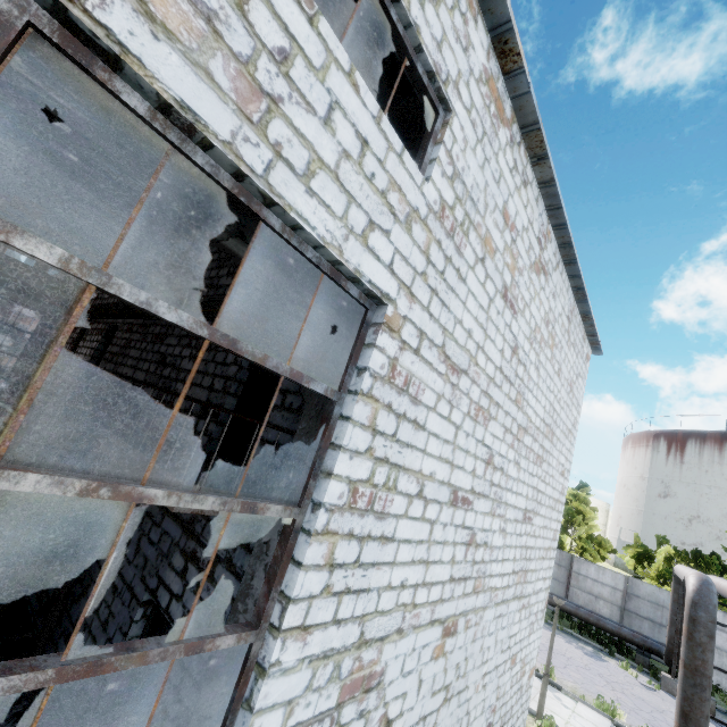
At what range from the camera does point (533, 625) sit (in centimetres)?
923

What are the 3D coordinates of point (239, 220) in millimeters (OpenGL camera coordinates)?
(-1095, 1255, -3201)

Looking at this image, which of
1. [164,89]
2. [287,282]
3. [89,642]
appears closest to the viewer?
[164,89]

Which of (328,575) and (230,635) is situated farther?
(328,575)

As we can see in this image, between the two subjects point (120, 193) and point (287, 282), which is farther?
point (120, 193)

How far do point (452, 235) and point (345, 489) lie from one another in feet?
10.5

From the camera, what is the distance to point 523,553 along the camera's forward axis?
7973mm

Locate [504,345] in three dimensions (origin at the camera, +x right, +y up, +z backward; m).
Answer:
(2.37, 0.29, -6.09)

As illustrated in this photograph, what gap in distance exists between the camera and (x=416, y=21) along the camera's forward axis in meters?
3.56

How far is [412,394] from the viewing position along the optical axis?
161 inches

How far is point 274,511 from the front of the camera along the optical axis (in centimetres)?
295

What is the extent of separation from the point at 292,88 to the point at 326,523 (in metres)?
3.42

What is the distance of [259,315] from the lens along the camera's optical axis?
6.43 m

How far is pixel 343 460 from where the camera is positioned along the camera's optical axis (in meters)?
3.31

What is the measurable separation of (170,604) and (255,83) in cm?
610

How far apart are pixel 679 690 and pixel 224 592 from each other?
37.0 feet

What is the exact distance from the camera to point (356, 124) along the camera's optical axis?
3.06 meters

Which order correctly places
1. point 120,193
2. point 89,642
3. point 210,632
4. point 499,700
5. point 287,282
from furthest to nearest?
1. point 120,193
2. point 499,700
3. point 89,642
4. point 287,282
5. point 210,632

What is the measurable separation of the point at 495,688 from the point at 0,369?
46.0m

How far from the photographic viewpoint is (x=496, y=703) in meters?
7.47

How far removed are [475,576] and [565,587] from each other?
2383 cm

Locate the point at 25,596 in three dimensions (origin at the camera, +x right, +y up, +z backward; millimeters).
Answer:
(-7307, -5047, -7859)

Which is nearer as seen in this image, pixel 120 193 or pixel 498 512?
pixel 498 512
